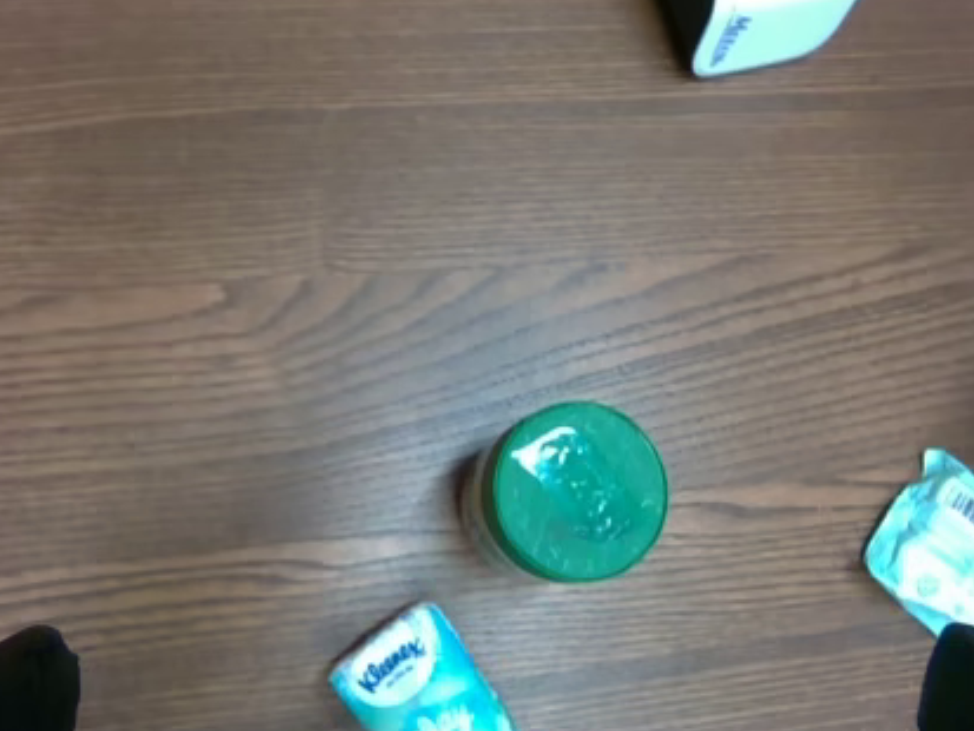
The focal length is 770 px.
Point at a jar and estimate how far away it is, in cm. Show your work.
Location: (564, 489)
Opposite edges: (563, 404), (563, 581)
Apparent size = 581 - 404 = 177 px
True size ≈ 6.2 cm
Distance from the camera = focal length · true size / apparent size = 770 · 6.2 / 177 = 27.0 cm
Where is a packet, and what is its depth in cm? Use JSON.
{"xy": [963, 562], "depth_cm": 35.5}
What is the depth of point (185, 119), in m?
0.369
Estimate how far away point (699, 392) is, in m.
0.380
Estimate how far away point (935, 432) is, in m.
0.396
